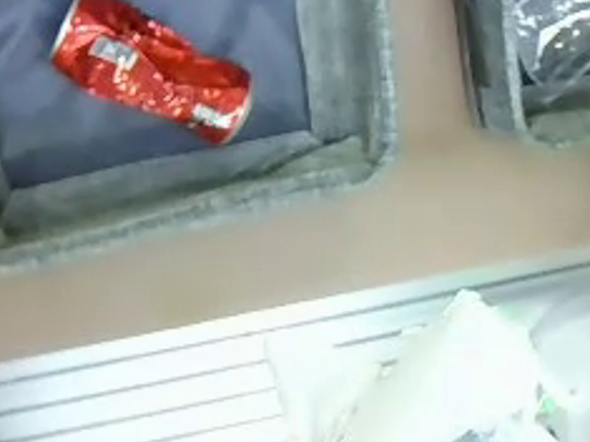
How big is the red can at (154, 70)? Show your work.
True span ≈ 12.3 cm
Endpoints: (64, 25), (244, 115)
Span in pixels = sqrt((244 - 64)^2 + (115 - 25)^2) = 201 px
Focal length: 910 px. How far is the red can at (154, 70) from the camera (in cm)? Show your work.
Distance from the camera = focal length * true span / span in pixels = 910 * 12.3 / 201 = 55.7 cm
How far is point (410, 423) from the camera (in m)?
0.13
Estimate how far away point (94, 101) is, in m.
0.58
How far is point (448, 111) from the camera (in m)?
0.65
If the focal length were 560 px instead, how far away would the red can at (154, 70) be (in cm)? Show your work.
Distance from the camera = focal length * true span / span in pixels = 560 * 12.3 / 201 = 34.3 cm
